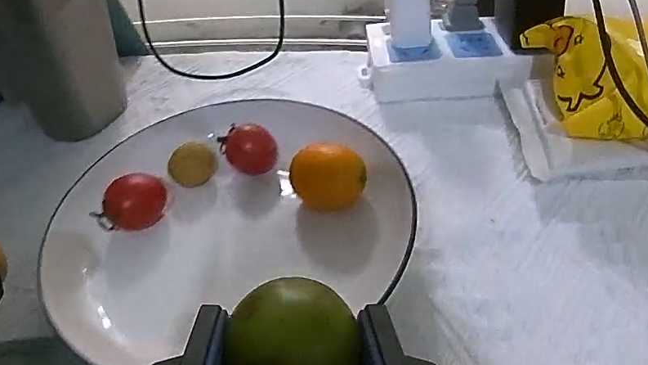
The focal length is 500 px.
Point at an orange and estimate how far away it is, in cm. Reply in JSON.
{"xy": [328, 173], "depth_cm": 23.1}
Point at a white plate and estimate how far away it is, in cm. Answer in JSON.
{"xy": [123, 295], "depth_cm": 22.5}
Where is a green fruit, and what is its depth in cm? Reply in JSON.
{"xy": [291, 336], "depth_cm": 10.6}
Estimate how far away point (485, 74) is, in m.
0.30
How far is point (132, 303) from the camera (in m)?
0.22
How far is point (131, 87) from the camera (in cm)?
38.2
